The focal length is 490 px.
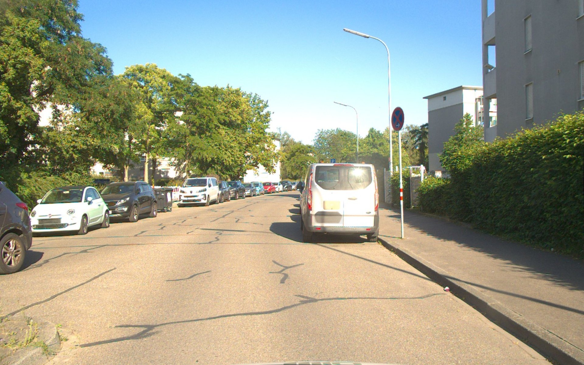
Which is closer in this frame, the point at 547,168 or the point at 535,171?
the point at 547,168

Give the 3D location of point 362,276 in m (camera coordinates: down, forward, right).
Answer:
(1.51, 8.00, 1.07)

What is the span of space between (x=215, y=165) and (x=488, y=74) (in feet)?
168

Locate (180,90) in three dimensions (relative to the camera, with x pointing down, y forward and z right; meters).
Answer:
(-9.29, 53.50, -12.64)

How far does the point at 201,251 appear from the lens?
11053mm

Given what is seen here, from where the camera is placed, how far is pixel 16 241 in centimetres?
870

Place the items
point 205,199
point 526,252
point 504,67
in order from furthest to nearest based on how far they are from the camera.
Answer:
point 205,199, point 504,67, point 526,252

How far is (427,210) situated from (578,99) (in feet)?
21.7

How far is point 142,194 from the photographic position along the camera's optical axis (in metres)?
21.4

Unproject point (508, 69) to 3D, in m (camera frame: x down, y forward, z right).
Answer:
(-4.87, 22.88, 9.86)

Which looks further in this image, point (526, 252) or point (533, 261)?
point (526, 252)

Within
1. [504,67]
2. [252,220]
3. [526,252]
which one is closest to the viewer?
[526,252]

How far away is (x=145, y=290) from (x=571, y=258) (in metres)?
7.09

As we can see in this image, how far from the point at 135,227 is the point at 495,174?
12.1m

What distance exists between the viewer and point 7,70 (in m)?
18.3

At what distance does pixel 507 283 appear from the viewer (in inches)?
271

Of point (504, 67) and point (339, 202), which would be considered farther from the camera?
point (504, 67)

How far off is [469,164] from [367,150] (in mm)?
35388

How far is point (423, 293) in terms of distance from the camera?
6880 millimetres

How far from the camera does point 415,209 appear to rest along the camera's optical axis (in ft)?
70.1

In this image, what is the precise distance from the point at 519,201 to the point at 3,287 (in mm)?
10212

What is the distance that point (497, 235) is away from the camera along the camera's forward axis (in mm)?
12037

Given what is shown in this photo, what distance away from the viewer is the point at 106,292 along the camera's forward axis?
6935mm
